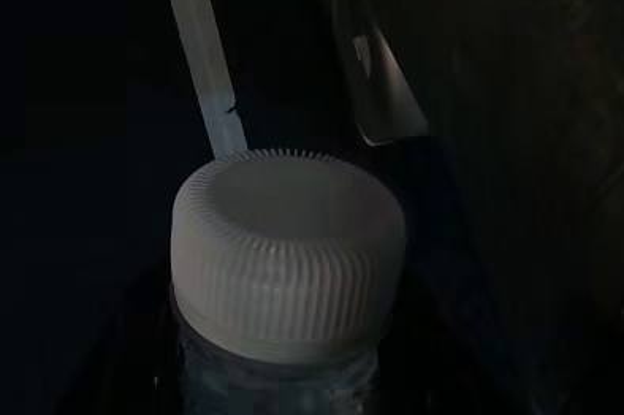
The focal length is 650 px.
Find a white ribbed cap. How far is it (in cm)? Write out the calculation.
Position in the image: (285, 236)
Endpoints: (172, 249), (401, 264)
Size in pixels = sqrt((401 - 172)**2 + (264 - 249)**2) = 229 px
True size ~ 2.6 cm
Depth = focal length * true size / size in pixels = 650 * 2.6 / 229 = 7.4 cm
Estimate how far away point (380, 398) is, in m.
0.076
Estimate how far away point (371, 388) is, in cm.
7.5
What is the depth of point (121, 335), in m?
0.074
